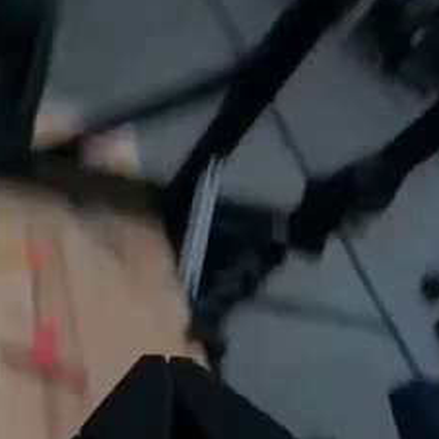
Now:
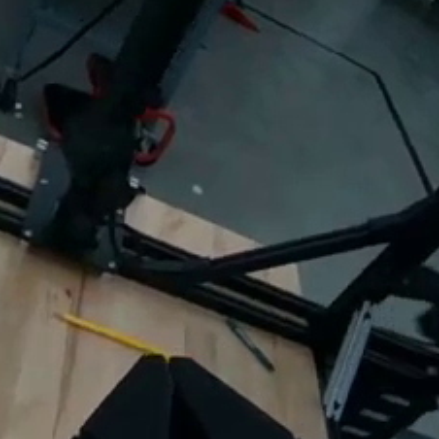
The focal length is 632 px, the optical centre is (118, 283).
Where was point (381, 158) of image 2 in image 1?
[198, 36]
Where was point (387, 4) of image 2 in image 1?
out of view
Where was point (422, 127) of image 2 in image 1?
[232, 2]
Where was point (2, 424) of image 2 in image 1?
out of view
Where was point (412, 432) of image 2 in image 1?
[257, 296]
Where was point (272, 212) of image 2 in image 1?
[100, 101]
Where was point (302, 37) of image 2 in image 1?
out of view
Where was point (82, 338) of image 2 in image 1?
out of view
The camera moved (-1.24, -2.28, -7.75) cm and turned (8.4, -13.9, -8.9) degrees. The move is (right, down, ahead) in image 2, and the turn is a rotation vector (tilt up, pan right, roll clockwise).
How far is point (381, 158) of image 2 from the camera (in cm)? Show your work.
In image 1: (198, 36)
Lens distortion: small
Corrected for the turn = (198, 36) rotated by (-8.4, 13.9, 8.9) degrees = (386, 152)
Disparity in y = 152 − 158 = -6 px, too small to triangulate
Estimated depth ≈ 377.4 cm
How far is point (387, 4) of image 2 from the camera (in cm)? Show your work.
In image 1: out of view, so can't triangulate
Estimated depth ≈ 621.5 cm
